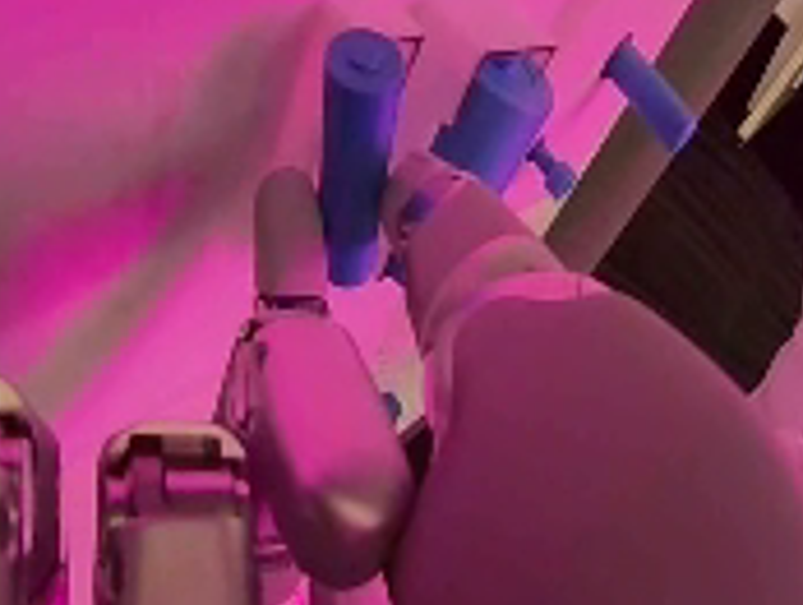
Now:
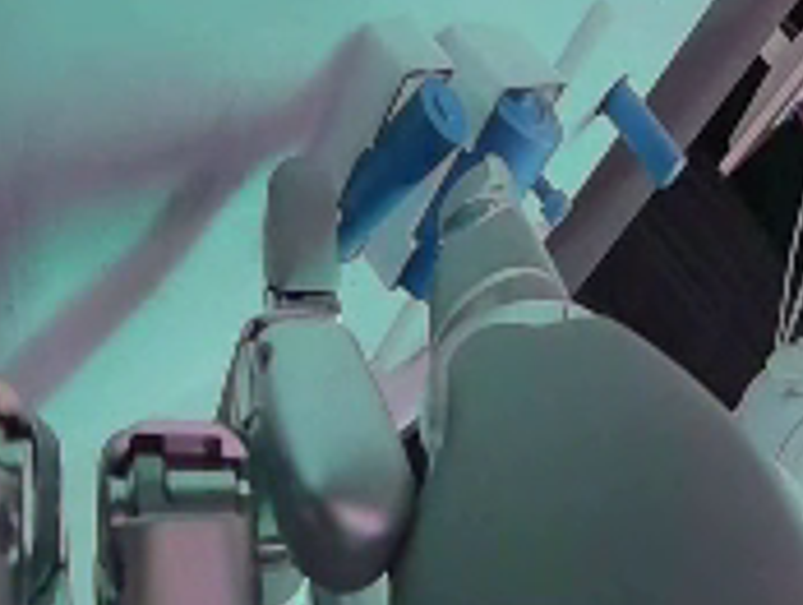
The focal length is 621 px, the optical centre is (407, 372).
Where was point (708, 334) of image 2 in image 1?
[735, 306]
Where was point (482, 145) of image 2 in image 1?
[462, 116]
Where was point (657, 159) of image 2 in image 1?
[668, 125]
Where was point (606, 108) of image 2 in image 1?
[611, 72]
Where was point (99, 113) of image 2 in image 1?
[30, 120]
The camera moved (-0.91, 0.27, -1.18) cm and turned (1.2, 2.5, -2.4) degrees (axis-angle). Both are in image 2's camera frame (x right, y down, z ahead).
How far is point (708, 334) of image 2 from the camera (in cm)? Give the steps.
Same point in image 1: (735, 306)
Lens distortion: too large to triangulate
Estimated depth ≈ 180.2 cm
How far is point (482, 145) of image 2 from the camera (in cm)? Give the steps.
Same point in image 1: (462, 116)
Lens distortion: too large to triangulate
Estimated depth ≈ 15.8 cm
